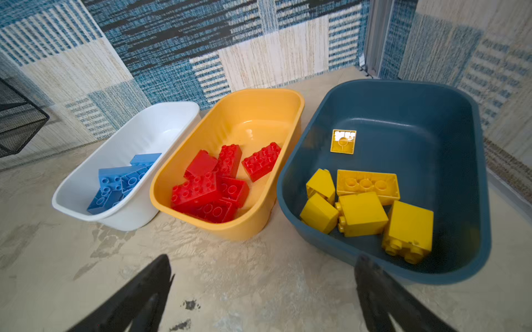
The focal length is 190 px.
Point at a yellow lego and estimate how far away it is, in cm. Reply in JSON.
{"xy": [407, 240], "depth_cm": 16.7}
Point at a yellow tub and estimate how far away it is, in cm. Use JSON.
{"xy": [253, 118], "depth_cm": 37.8}
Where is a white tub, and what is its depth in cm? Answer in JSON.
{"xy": [156, 130], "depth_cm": 42.5}
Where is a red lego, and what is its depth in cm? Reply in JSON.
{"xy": [259, 163], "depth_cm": 27.8}
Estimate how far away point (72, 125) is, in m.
0.50
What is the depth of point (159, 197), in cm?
23.7
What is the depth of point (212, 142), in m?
0.34
